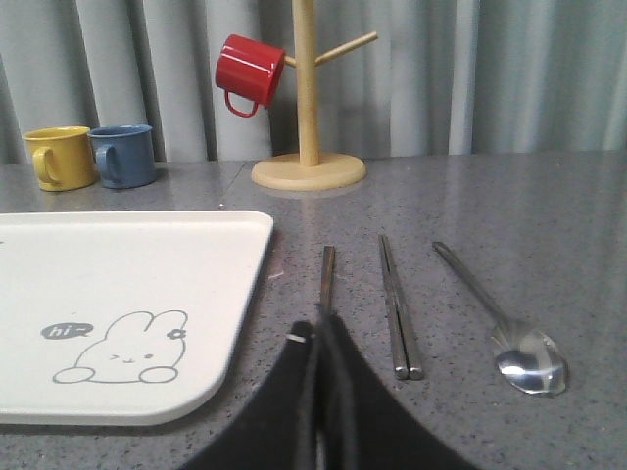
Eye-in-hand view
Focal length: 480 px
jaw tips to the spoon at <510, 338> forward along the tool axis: 14.3 cm.
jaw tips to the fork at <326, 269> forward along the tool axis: 23.4 cm.
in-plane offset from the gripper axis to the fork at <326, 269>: 0.8 cm to the right, 9.1 cm down.
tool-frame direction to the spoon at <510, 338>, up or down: Down.
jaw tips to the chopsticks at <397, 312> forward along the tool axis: 17.2 cm.
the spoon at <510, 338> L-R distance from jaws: 11.2 cm to the right.
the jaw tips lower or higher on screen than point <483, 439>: Higher.
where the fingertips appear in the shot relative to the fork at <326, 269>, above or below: Below.
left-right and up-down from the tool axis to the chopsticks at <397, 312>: 5.1 cm to the right, 9.1 cm down.
